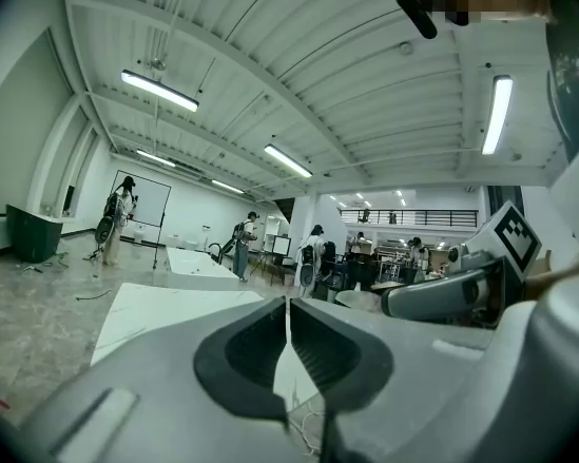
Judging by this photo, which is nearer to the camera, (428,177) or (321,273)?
(428,177)

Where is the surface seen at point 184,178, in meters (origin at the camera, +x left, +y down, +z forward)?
(3.261, -1.587, 4.216)

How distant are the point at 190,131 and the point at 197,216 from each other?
2.856 m

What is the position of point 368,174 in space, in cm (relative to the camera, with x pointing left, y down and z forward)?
(-178.5, -126.2, 323.2)

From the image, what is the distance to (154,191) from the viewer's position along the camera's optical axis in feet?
8.665

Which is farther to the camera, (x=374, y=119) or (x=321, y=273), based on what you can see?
(x=321, y=273)

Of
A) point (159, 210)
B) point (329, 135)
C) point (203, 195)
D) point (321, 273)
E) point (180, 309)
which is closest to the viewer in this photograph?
point (180, 309)

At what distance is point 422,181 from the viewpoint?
2505mm

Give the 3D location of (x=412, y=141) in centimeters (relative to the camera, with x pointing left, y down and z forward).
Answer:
(-191.6, -135.0, 187.3)

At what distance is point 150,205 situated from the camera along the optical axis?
103.15 inches

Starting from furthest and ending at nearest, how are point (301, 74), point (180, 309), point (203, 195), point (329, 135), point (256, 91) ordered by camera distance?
point (203, 195), point (329, 135), point (256, 91), point (301, 74), point (180, 309)

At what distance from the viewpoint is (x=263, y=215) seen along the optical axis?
483.5cm

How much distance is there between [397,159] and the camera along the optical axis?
245.6 centimetres

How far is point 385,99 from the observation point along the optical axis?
4.461 feet

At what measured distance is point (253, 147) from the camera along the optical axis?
3.060 metres

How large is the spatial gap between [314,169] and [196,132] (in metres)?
2.680

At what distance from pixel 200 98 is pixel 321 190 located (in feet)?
11.141

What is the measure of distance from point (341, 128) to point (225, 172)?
372.8 cm

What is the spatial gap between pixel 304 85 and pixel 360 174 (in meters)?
2.100

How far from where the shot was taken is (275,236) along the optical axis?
12.797 feet

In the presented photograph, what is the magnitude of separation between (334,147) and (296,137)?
71.5 centimetres

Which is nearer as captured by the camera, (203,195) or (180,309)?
(180,309)

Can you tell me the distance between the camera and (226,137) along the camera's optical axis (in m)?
2.824
